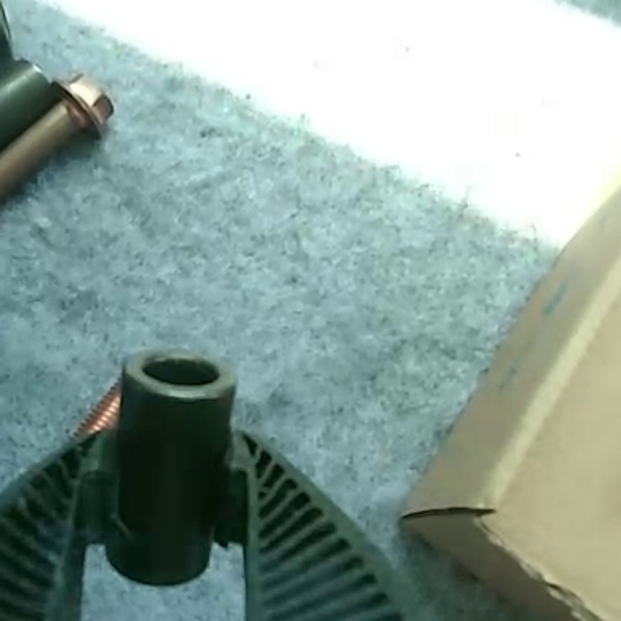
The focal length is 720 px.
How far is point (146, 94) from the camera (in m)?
0.22
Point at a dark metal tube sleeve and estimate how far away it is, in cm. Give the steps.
Position in the image: (171, 439)
Edge pixels: (153, 582), (180, 351)
Size in pixels = sqrt((180 - 153)^2 + (582 - 351)^2) = 233 px
Real size: about 3.9 cm
Depth = focal length * real size / size in pixels = 720 * 3.9 / 233 = 12.1 cm
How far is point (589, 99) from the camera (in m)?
0.23
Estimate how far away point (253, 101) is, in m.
0.22
